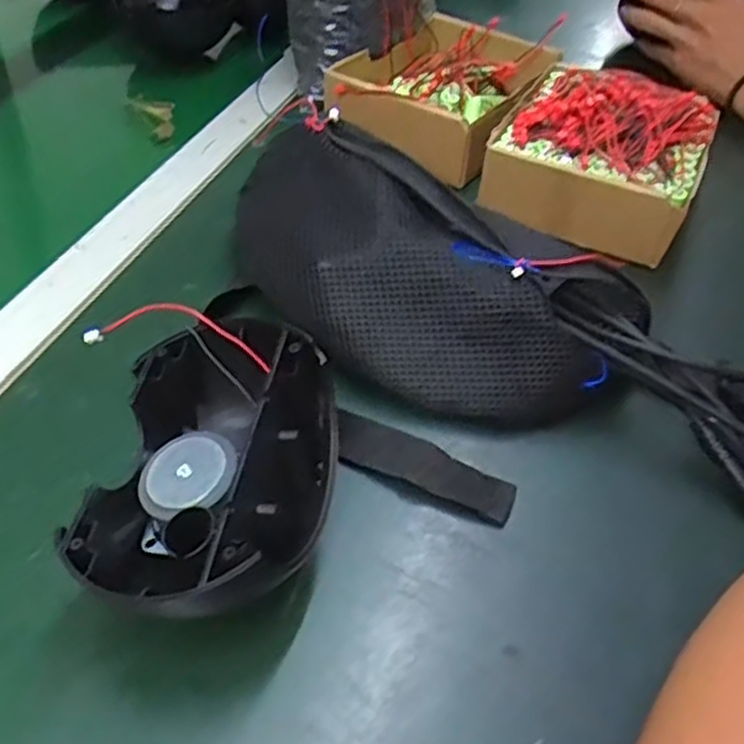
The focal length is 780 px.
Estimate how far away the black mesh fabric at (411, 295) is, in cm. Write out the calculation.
Edge pixels: (244, 185), (597, 376)
Physical span ≈ 23.0 cm
Span in pixels = √((597 - 244)² + (376 - 185)²) = 401 px
Distance = focal length × physical span / span in pixels = 780 × 23.0 / 401 = 44.7 cm
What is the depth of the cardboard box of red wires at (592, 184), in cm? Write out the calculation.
Edge pixels: (492, 131), (693, 200)
Physical span ≈ 14.6 cm
Span in pixels = √((693 - 492)² + (200 - 131)²) = 213 px
Distance = focal length × physical span / span in pixels = 780 × 14.6 / 213 = 53.5 cm
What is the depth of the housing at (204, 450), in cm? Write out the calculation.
Edge pixels: (198, 324), (198, 616)
Physical span ≈ 12.6 cm
Span in pixels = 616 - 324 = 292 px
Distance = focal length × physical span / span in pixels = 780 × 12.6 / 292 = 33.7 cm
